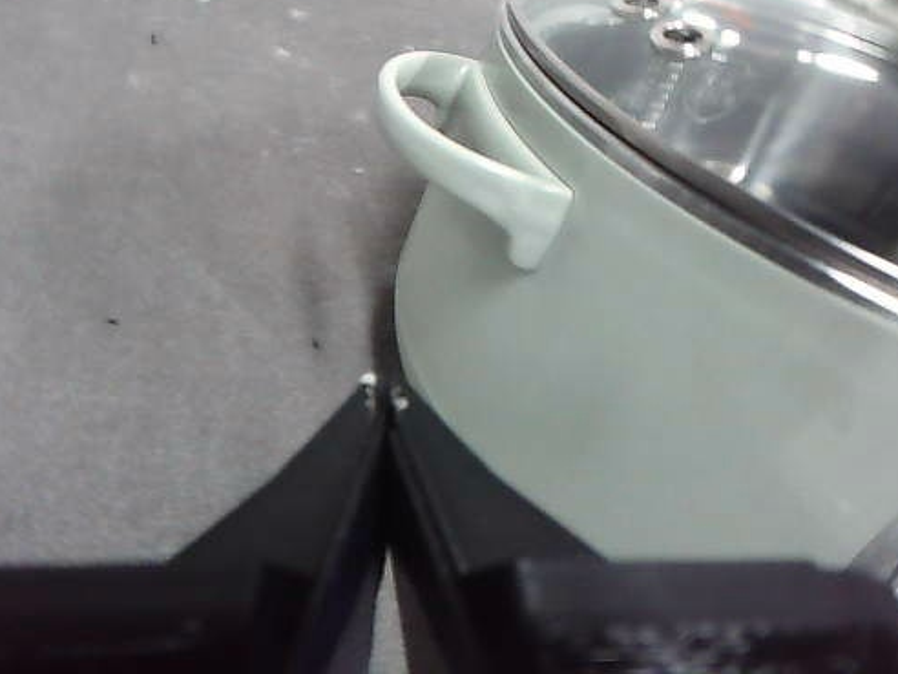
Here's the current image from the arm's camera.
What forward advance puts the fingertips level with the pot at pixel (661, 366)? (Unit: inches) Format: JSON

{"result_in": 2.1}

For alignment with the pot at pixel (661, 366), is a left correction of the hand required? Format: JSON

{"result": false}

